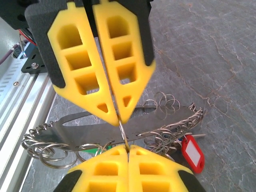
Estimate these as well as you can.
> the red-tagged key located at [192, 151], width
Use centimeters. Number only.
1.9
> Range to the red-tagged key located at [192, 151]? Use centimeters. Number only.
16.3
